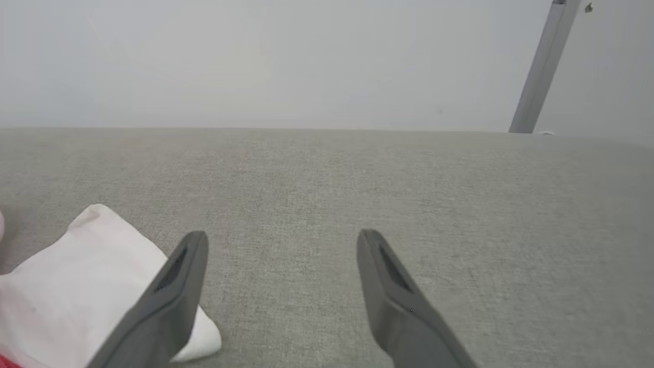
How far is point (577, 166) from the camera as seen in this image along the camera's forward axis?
0.334 metres

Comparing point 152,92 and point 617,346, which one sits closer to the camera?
point 617,346

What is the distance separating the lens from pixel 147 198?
0.254 meters

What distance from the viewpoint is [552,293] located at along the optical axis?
0.696 ft

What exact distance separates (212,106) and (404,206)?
0.357 metres

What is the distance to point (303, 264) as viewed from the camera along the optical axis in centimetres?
21.2

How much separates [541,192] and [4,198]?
41.0cm

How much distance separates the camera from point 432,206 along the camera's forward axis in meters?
0.265

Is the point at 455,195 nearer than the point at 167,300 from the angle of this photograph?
No

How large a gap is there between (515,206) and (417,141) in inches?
4.24

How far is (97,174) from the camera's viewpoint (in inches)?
10.96

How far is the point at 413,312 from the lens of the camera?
81mm

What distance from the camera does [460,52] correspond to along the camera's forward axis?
500mm

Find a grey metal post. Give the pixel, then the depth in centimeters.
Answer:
[556, 24], 52.0 centimeters

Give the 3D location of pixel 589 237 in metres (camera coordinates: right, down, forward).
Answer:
(0.166, 0.034, 0.255)

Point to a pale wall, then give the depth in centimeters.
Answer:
[170, 24], 44.8 centimeters

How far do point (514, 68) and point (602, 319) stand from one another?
1.312 feet

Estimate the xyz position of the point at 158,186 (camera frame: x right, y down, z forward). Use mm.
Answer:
(-130, 2, 267)
